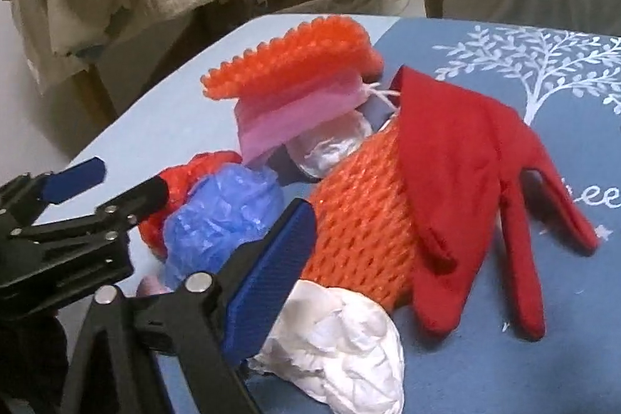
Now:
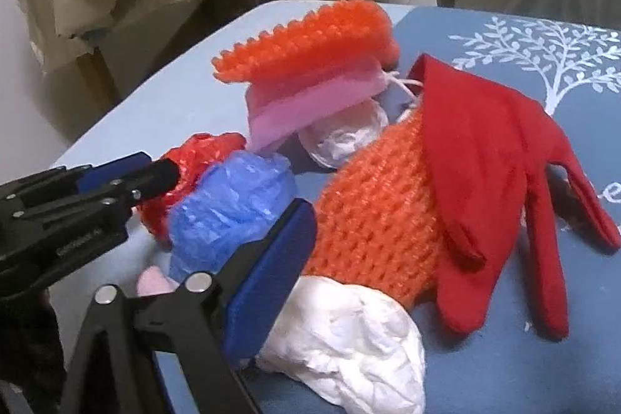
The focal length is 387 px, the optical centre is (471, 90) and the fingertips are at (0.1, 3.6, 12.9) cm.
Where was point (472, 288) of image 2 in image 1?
[446, 290]
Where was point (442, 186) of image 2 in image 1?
[416, 193]
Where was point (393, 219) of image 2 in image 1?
[372, 225]
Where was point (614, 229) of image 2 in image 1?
[591, 232]
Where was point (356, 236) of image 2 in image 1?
[339, 242]
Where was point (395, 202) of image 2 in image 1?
[374, 209]
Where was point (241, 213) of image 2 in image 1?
[233, 223]
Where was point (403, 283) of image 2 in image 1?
[384, 286]
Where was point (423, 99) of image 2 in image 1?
[401, 110]
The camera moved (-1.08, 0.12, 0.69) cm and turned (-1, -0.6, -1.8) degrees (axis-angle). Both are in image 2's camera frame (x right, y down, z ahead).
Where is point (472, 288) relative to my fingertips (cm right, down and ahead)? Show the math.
Match in image 1: (446, 290)
Lens distortion: too large to triangulate
Depth by eye ≈ 12.6 cm
Right of the camera ≈ 0.0 cm
Down from the camera ≈ 7.1 cm
From the fingertips = (right, down, depth) - fingertips = (0.0, 7.1, 12.6) - (0.1, 3.6, 12.9) = (-0.1, 3.5, -0.3) cm
Would the fingertips close on that exact spot? no
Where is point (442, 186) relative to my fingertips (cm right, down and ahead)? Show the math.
Match in image 1: (416, 193)
Lens distortion: small
Corrected for the turn = (416, 193) rotated by (1, 0.6, 1.8) degrees = (417, 184)
Parallax in x = 417 - 442 = -25 px
Pixels from centre = 417 - 471 = -54 px
Depth = (focal length · move right - pixels from centre · move ahead) / parallax = (387 · (-1.08) - (-54) · 0.69) / (-25) = (-417.96 - (-37.26)) / (-25) = -380.7 / (-25) = 15.2 cm
Right of the camera = (x - centre x) · depth / focal length = (442 - 471) · 15.2 / 387 = -1.1 cm
Down from the camera = (y - centre y) · depth / focal length = (186 - 90) · 15.2 / 387 = 3.8 cm
From the fingertips = (right, down, depth) - fingertips = (-1.1, 3.8, 15.2) - (0.1, 3.6, 12.9) = (-1.2, 0.2, 2.3) cm
Would the fingertips close on that exact spot? no
